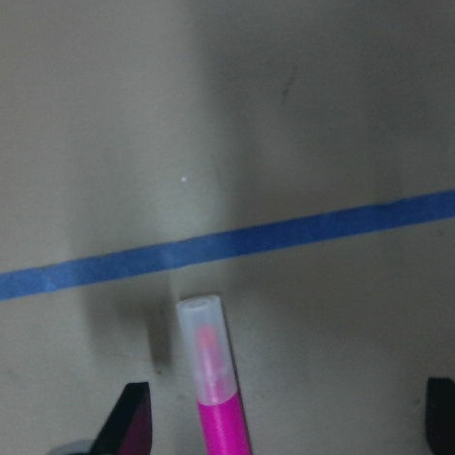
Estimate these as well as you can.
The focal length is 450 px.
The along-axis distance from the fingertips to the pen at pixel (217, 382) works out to 0.005 meters.
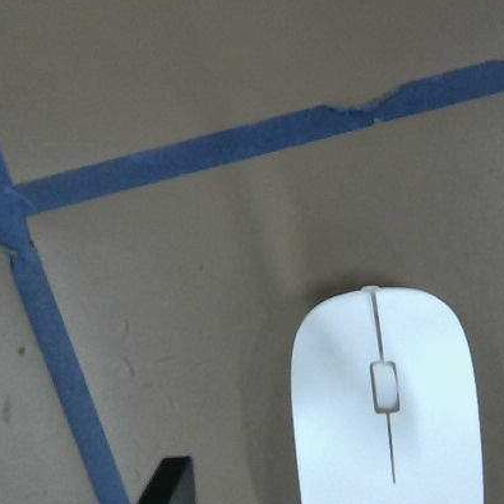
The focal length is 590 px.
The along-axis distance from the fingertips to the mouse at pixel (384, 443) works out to 0.027 meters.
